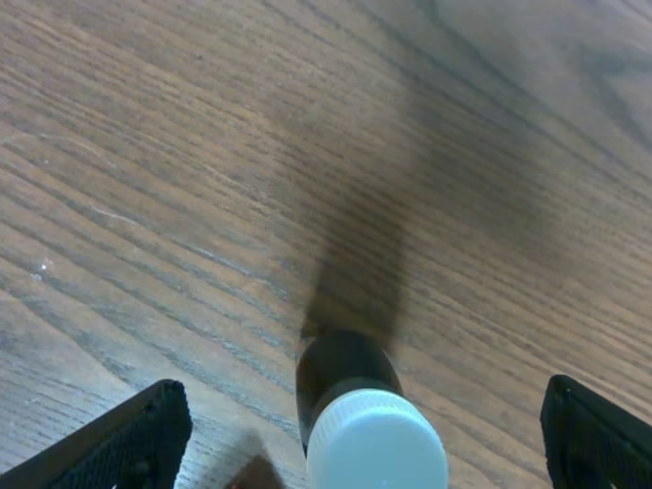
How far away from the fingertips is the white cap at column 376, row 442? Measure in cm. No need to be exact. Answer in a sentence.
The white cap at column 376, row 442 is located 1 cm from the end effector's fingertips.
